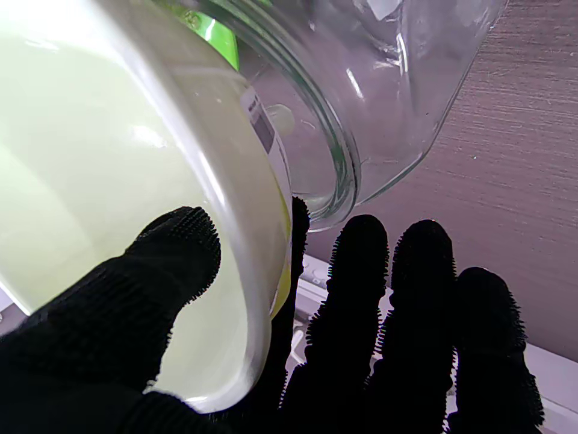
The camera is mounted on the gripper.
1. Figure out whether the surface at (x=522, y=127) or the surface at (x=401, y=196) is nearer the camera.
The surface at (x=522, y=127).
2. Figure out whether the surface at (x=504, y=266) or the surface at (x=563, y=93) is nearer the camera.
The surface at (x=563, y=93).
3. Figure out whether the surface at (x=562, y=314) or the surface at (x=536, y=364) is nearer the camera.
The surface at (x=562, y=314).
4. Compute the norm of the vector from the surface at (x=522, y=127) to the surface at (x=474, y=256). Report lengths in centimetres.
15 cm.
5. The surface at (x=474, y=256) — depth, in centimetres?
31 cm.
